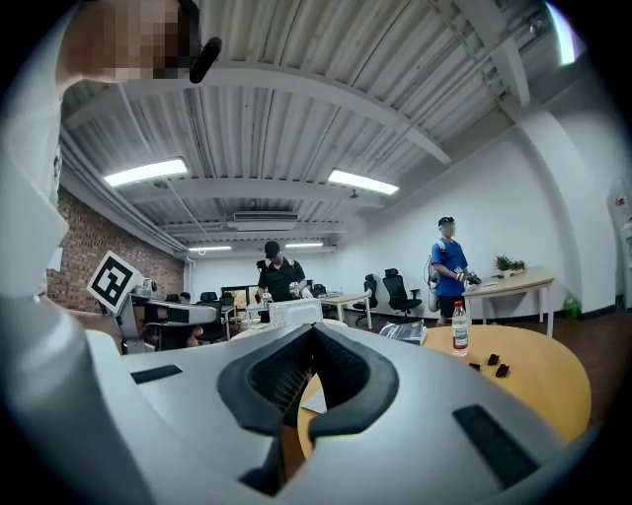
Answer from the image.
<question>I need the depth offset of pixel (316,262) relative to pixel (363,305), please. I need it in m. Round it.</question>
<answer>2.1 meters</answer>
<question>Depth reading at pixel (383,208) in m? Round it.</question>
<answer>3.4 meters</answer>
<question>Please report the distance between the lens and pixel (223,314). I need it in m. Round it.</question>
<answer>3.2 meters</answer>
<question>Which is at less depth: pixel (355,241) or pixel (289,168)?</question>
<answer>Pixel (289,168)</answer>
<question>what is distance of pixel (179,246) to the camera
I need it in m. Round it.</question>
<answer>3.5 meters</answer>
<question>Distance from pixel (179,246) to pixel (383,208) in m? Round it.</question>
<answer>5.7 meters</answer>
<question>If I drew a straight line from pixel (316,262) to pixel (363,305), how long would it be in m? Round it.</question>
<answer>2.5 meters</answer>
